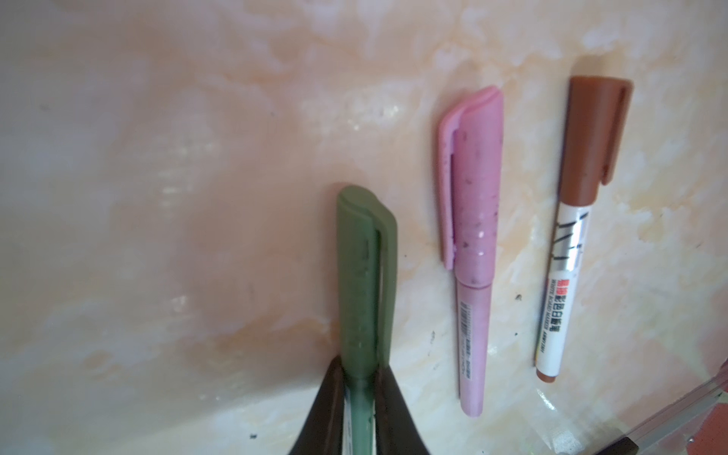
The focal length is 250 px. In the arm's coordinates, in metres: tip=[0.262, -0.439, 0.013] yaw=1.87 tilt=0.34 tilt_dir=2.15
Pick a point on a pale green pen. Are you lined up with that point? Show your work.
Pale green pen: pixel (365, 277)
Going straight down, the gripper lands at: (356, 369)
Gap right in the image ≈ 0.001 m
Gap up in the image ≈ 0.041 m
Image right, in the arm's axes = (cos(yaw), sin(yaw)) = (cos(1.87), sin(1.87)) = (-0.295, 0.956)
Image up, in the arm's axes = (-sin(yaw), cos(yaw)) = (-0.956, -0.295)
Move = gap right * image right + gap up * image up = 0.001 * (-0.295, 0.956) + 0.041 * (-0.956, -0.295) = (-0.039, -0.011) m
New position = tip + move = (0.262, -0.439) + (-0.039, -0.011) = (0.223, -0.450) m
Distance to move = sqrt((-0.039)^2 + (-0.011)^2) = 0.041 m
Lined up (within 0.02 m)? 0.041 >= 0.02, so no
